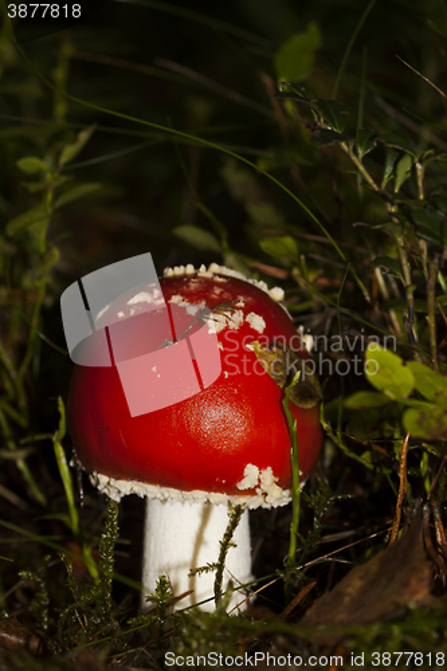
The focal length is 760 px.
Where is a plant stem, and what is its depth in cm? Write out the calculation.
Position in the image: (293, 474)
Endpoints: (294, 565), (298, 371)
Span in pixels = sqrt((298 - 294)^2 + (565 - 371)^2) = 194 px
True span ≈ 5.7 cm
Depth = focal length * true span / span in pixels = 760 * 5.7 / 194 = 22.3 cm
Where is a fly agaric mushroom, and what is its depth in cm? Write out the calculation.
Position in the image: (200, 423)
Endpoints: (181, 605), (222, 267)
Span in pixels = sqrt((222 - 181)^2 + (605 - 267)^2) = 340 px
True span ≈ 10.2 cm
Depth = focal length * true span / span in pixels = 760 * 10.2 / 340 = 22.8 cm
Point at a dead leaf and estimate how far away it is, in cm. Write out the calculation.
Position in the image: (375, 589)
Endpoints: (312, 636), (426, 554)
Span in pixels = sqrt((426 - 312)^2 + (636 - 554)^2) = 140 px
True span ≈ 3.5 cm
Depth = focal length * true span / span in pixels = 760 * 3.5 / 140 = 19.0 cm
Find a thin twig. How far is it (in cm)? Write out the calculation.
Position in the image: (400, 489)
Endpoints: (391, 544), (407, 434)
Span in pixels = sqrt((407 - 391)^2 + (544 - 434)^2) = 111 px
True span ≈ 3.2 cm
Depth = focal length * true span / span in pixels = 760 * 3.2 / 111 = 21.9 cm
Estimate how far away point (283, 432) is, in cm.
22.7
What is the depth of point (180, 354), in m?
0.225
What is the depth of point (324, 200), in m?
0.311
